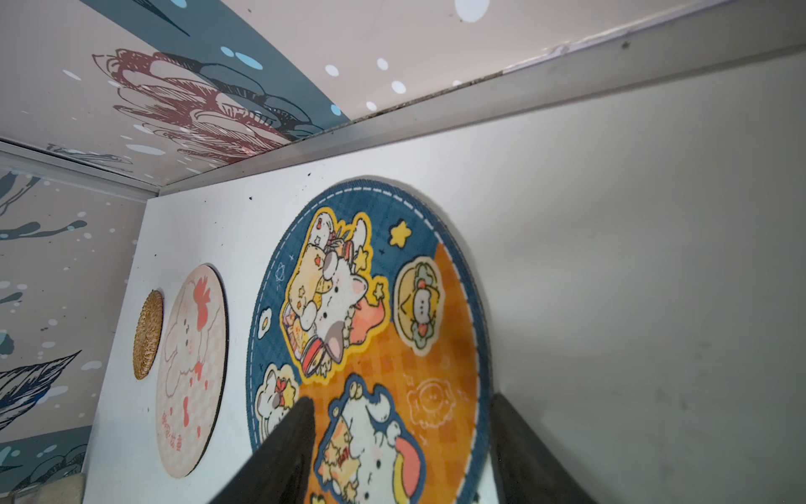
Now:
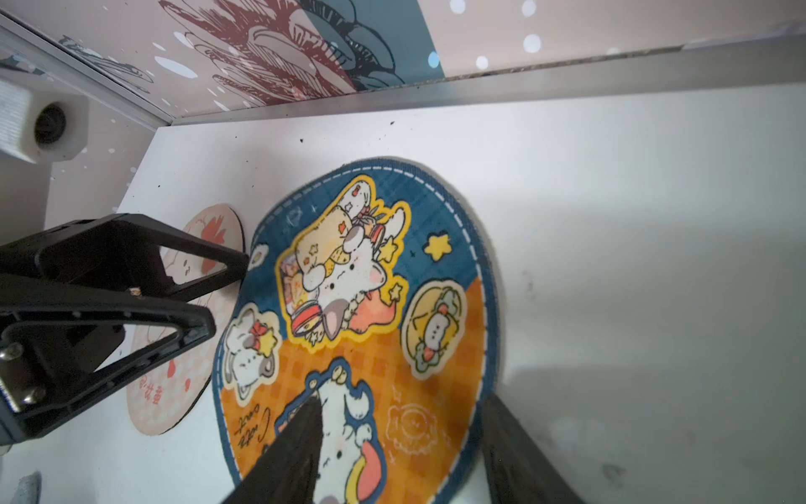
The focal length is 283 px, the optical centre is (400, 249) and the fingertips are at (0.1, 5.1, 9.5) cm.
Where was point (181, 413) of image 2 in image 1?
[198, 455]
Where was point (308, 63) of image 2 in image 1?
[245, 128]
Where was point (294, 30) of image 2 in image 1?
[223, 107]
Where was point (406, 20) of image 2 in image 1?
[301, 86]
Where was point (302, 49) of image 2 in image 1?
[236, 119]
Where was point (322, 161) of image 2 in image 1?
[285, 213]
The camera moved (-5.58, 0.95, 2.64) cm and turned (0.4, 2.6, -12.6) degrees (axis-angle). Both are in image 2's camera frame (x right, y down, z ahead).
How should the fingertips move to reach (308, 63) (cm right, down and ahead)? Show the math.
Same point in image 1: (245, 128)
Lens distortion: small
Corrected for the turn = (245, 128) rotated by (-0.4, -2.6, 12.6) degrees = (259, 95)
Parallax in x = 259 - 308 = -49 px
Pixels from centre = 259 - 400 = -141 px
Depth = (focal length * move right - pixels from centre * move ahead) / parallax = (283 * (-5.58) - (-141) * 2.64) / (-49) = (-1579.14 - (-372.24)) / (-49) = -1206.9 / (-49) = 24.6 cm
Right of the camera: about -8.0 cm
Down from the camera: about -15.0 cm
Offset = (right, down, depth) - fingertips = (-8.0, -15.0, 24.6) - (0.1, 5.1, 9.5) = (-8.1, -20.1, 15.1) cm
Between the fingers? no
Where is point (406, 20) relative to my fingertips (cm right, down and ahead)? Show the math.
Same point in image 1: (301, 86)
Lens distortion: small
Corrected for the turn = (301, 86) rotated by (-0.4, -2.6, 12.6) degrees = (325, 67)
Parallax in x = 325 - 406 = -81 px
Pixels from centre = 325 - 400 = -75 px
Depth = (focal length * move right - pixels from centre * move ahead) / parallax = (283 * (-5.58) - (-75) * 2.64) / (-81) = (-1579.14 - (-198)) / (-81) = -1381.14 / (-81) = 17.1 cm
Right of the camera: about 0.3 cm
Down from the camera: about -12.9 cm
Offset = (right, down, depth) - fingertips = (0.3, -12.9, 17.1) - (0.1, 5.1, 9.5) = (0.2, -18.0, 7.6) cm
Between the fingers? no
